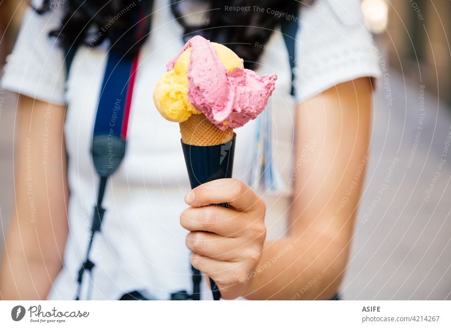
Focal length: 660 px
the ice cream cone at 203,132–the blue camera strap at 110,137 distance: 11 cm.
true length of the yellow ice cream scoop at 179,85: 7 cm.
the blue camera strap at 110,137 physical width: 3 cm.
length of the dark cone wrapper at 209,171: 12 cm.
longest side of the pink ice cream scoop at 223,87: 7 cm.
